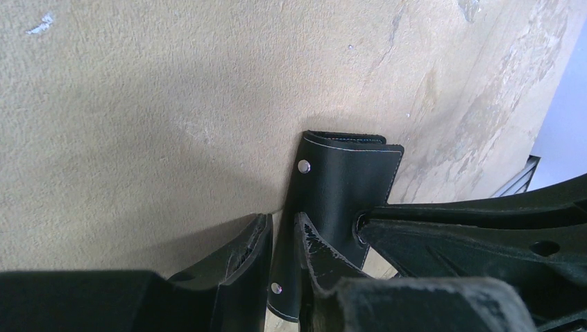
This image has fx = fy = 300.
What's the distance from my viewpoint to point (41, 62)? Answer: 3.1 inches.
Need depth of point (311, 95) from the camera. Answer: 5.6 inches.
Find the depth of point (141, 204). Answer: 4.3 inches.
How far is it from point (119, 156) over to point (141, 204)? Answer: 0.8 inches.
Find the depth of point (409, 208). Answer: 6.3 inches.
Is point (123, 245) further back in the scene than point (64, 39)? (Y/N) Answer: Y.
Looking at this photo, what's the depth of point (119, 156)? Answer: 3.9 inches.
